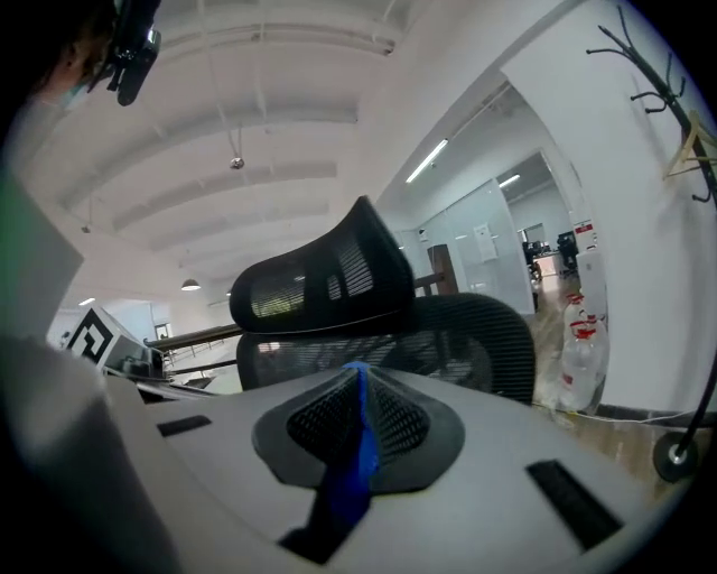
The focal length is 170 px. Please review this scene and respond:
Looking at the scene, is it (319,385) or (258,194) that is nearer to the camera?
(319,385)

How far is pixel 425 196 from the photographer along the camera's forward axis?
360.3cm

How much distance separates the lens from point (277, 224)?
4.442 m

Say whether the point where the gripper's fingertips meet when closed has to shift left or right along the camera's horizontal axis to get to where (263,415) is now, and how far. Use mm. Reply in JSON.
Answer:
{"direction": "left", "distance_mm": 29}

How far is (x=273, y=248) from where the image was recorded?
539.4 cm

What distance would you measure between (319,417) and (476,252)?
366.0 centimetres

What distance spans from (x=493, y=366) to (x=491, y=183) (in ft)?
11.409

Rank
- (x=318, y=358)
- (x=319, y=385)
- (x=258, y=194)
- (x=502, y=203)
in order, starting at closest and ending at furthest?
(x=319, y=385), (x=318, y=358), (x=502, y=203), (x=258, y=194)

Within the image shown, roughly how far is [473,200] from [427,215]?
120.6 centimetres

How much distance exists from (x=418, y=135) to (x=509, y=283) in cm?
272.2

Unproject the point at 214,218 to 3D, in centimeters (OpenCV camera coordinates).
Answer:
(-360.2, -161.6, 319.1)

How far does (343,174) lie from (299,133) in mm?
1110

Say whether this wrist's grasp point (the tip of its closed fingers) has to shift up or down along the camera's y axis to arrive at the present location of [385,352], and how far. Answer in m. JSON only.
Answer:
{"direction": "down", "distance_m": 0.027}

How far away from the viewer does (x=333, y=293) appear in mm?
218

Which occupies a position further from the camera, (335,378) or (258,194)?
(258,194)

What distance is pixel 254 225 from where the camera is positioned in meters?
4.103

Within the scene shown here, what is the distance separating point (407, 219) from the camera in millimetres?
4338

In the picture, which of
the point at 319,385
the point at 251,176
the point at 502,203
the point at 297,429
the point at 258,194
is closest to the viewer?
the point at 297,429

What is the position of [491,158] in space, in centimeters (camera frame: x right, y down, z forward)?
(212.0, -208.9, 202.7)

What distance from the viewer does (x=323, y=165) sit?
3.025 metres

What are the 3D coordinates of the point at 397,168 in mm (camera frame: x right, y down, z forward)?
(361, -1233, 1588)

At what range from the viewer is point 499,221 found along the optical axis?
2355 mm

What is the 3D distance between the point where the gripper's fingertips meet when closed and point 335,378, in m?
0.017

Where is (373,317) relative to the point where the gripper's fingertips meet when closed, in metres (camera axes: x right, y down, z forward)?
(0.018, -0.018, 0.072)

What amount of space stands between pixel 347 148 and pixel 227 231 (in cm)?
379.3

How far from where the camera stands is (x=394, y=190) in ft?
6.483

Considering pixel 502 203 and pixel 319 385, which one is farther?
pixel 502 203
